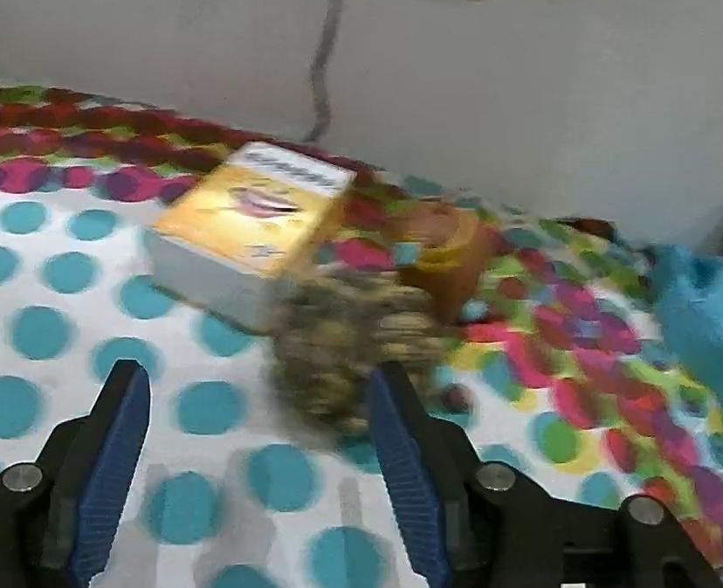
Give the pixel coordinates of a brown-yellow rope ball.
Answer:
(347,350)

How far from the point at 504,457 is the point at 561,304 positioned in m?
0.107

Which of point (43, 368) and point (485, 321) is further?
point (485, 321)

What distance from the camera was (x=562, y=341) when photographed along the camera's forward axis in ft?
0.804

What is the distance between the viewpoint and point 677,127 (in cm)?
28.6

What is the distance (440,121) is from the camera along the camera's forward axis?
30.2 cm

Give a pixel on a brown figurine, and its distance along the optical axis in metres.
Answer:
(443,245), 0.172 metres

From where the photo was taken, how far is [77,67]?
0.293 metres

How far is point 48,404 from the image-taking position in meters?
0.150

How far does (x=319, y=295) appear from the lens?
15.0 cm

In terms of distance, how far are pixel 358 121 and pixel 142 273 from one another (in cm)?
16.5

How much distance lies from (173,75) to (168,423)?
0.745 feet

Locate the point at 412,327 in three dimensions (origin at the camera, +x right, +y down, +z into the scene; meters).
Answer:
(0.014, 0.009, 0.148)

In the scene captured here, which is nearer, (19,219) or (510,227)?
(19,219)

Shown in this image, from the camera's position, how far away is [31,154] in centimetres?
23.7

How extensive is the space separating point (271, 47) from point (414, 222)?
0.541ft

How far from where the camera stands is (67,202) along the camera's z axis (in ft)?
0.720

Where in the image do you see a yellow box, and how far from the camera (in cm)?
(251,237), 19.1 cm

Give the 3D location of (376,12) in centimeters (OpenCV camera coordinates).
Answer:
(1.3, -15.0, 26.3)

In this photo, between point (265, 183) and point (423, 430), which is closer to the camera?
point (423, 430)
